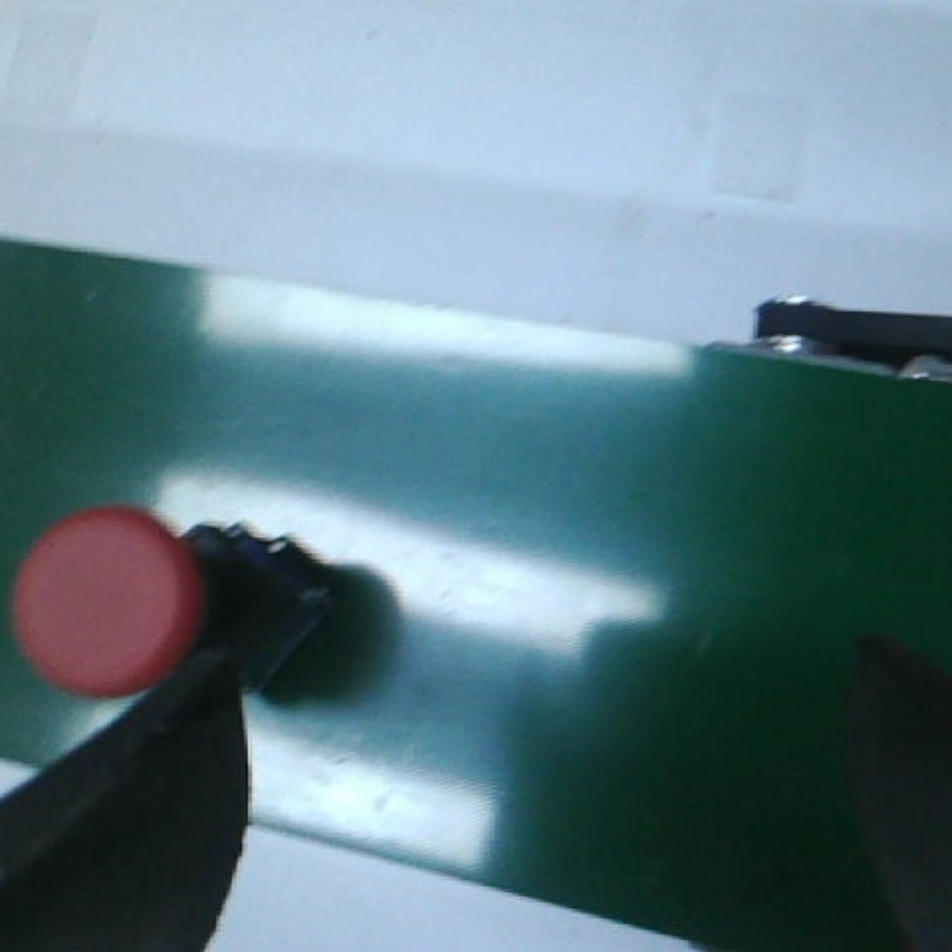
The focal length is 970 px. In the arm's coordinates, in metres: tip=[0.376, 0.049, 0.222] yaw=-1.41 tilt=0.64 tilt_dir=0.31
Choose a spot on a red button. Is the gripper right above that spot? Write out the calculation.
Red button: pixel (110, 594)
Spot straight below the gripper: (626, 720)
Offset right in the picture ~ -0.081 m
Offset up in the picture ~ 0.022 m
Picture right, in the arm's axes = (cos(yaw), sin(yaw)) = (cos(-1.41), sin(-1.41)) = (0.160, -0.987)
Picture up, in the arm's axes = (-sin(yaw), cos(yaw)) = (0.987, 0.160)
Move = offset right * picture right + offset up * picture up = -0.081 * (0.160, -0.987) + 0.022 * (0.987, 0.160) = (0.009, 0.083) m
Target = tip + move = (0.376, 0.049) + (0.009, 0.083) = (0.385, 0.132) m
Length of the move = sqrt(0.009**2 + 0.083**2) = 0.083 m
Lined up (within 0.02 m)? 0.083 >= 0.02, so no
